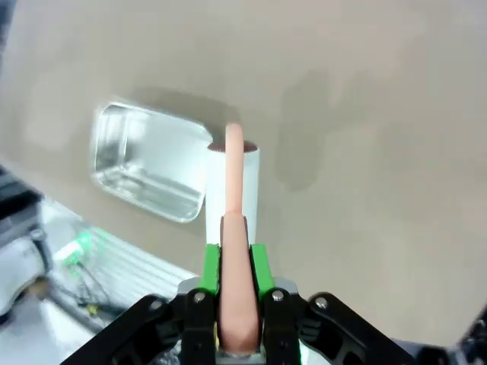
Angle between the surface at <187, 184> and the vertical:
85°
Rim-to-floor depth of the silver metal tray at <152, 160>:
0.057m
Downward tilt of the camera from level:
68°
